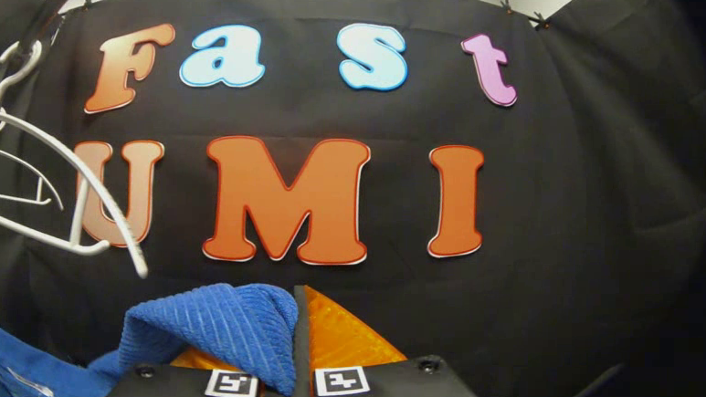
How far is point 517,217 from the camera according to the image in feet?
2.396

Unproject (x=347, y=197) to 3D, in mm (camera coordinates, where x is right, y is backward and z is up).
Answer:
(-11, -645, 2)

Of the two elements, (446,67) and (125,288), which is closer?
(125,288)

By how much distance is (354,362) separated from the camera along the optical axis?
8.2cm

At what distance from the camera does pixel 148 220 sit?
1.793 feet

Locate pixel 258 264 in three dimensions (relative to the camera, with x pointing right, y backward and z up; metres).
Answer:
(-0.195, -0.590, -0.164)

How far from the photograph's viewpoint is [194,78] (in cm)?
61.5

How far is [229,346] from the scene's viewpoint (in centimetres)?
7.5

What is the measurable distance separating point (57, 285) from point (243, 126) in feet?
2.437

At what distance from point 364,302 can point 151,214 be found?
53.4cm

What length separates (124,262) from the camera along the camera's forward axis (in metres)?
0.529

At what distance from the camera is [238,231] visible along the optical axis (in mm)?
588

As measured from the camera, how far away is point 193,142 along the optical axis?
1.945 ft

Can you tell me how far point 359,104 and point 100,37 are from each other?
90.8 cm

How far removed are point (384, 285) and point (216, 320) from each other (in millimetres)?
590

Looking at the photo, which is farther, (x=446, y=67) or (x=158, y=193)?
(x=446, y=67)

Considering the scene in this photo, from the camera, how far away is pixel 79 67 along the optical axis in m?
0.526

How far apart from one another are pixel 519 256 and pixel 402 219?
39.0 cm

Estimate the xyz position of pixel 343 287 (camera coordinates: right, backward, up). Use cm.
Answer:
(-1.2, -61.9, -22.3)

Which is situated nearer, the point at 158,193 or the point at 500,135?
the point at 158,193

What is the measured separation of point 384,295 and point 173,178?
0.567 meters
